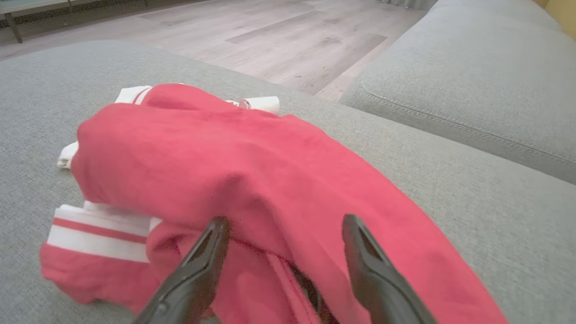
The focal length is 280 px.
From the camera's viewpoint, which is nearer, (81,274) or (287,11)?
(81,274)

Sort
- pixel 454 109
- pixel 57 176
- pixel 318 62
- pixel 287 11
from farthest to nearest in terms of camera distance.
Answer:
pixel 287 11 > pixel 318 62 > pixel 454 109 > pixel 57 176

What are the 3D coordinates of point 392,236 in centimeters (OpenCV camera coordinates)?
(5.7, 4.1, 15.1)

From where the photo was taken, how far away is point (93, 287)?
12.0cm

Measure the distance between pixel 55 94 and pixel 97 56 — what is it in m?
0.132

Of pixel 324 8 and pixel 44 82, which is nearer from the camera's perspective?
pixel 44 82

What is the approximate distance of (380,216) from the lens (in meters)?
0.160

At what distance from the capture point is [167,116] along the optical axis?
14.2 centimetres

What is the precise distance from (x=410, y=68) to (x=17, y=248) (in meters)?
0.575

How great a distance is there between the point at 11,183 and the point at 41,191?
27mm

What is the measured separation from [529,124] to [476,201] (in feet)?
0.996

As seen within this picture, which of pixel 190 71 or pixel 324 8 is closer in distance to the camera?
pixel 190 71

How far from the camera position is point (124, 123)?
0.392ft

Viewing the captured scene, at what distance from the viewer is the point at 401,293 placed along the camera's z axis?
69 millimetres

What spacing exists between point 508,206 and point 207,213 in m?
0.230

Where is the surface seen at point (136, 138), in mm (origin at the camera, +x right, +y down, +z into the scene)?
(-60, -9, 112)

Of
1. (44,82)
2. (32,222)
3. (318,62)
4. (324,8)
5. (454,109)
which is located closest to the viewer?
(32,222)

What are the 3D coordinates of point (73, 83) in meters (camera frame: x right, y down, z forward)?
(-0.241, -0.088, 0.317)

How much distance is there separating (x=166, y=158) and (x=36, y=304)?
0.364 feet

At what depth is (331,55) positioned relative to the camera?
1684 mm

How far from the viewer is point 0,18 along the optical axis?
1.616 m

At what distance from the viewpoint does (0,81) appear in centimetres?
31.9

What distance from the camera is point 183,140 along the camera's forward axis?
0.114 metres
